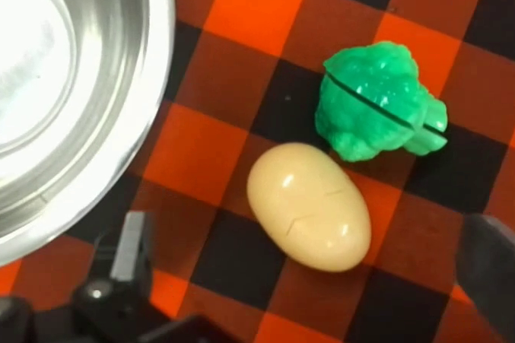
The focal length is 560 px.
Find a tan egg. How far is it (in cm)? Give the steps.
Position in the image: (306, 201)
Edges: (262, 156), (360, 261)
Span in pixels = √((360 − 262)² + (261 − 156)²) = 144 px
Actual span ≈ 6.3 cm
Distance from the camera = focal length × actual span ÷ span in pixels = 560 × 6.3 ÷ 144 = 24.5 cm
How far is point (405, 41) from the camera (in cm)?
28.1
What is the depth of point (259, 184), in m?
0.252
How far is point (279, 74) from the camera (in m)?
0.281
